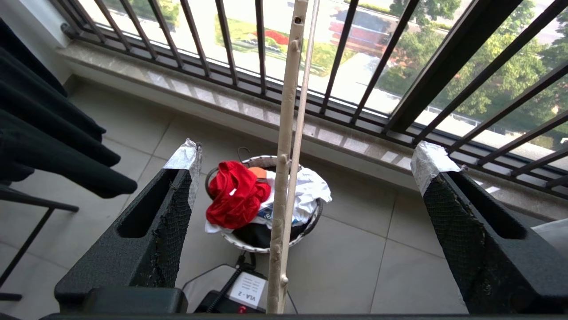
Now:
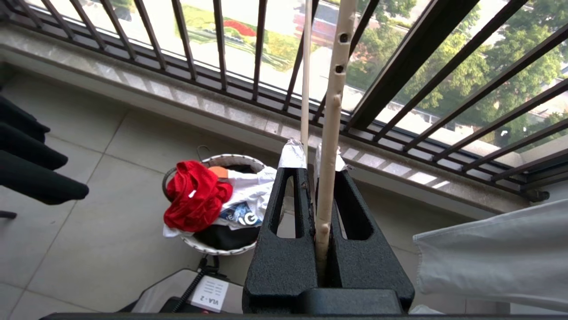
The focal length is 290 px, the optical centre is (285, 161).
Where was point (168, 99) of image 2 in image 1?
[211, 103]
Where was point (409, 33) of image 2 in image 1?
[449, 34]
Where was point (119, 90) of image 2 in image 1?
[167, 96]
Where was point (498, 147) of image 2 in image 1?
[551, 151]
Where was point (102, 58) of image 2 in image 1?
[153, 67]
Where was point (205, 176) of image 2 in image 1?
[245, 176]
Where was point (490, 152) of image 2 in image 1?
[543, 155]
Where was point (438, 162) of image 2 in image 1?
[484, 166]
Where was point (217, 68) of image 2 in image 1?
[257, 74]
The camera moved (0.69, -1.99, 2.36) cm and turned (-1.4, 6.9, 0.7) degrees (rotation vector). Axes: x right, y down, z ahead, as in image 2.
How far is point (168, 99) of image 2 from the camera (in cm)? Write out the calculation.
Same point in image 1: (211, 103)
Lens distortion: small
Corrected for the turn = (211, 103) rotated by (1.4, -6.9, -0.7) degrees = (171, 94)
Shift in y = 94 − 99 = -5 px, too small to triangulate
Depth by eye ≈ 115.9 cm
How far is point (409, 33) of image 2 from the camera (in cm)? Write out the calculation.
Same point in image 1: (449, 34)
Lens distortion: small
Corrected for the turn = (449, 34) rotated by (1.4, -6.9, -0.7) degrees = (406, 31)
Shift in x = 406 − 409 = -3 px, too small to triangulate
Depth by eye ≈ 71.1 cm
